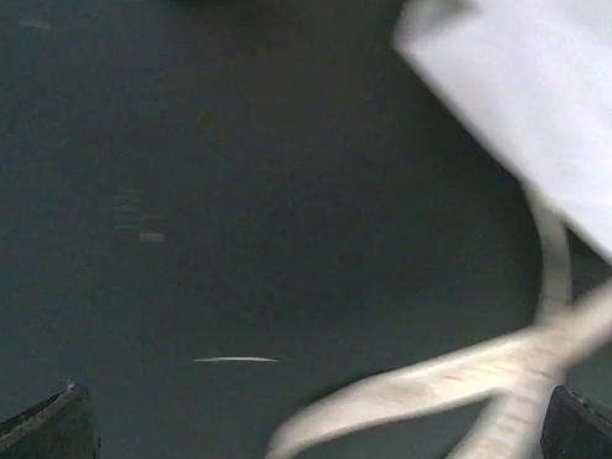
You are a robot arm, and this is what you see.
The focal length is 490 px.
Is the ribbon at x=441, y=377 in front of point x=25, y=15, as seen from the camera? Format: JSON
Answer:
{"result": true}
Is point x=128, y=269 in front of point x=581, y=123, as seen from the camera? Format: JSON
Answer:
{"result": false}
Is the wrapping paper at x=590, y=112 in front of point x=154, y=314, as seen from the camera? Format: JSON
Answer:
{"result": true}
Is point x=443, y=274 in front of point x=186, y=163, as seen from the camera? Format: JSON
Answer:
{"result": true}
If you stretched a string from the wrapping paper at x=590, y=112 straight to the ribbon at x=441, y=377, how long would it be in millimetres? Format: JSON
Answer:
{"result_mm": 151}
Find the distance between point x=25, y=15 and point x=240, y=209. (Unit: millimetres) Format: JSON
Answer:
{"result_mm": 279}
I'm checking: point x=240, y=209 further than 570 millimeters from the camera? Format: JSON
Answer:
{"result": false}
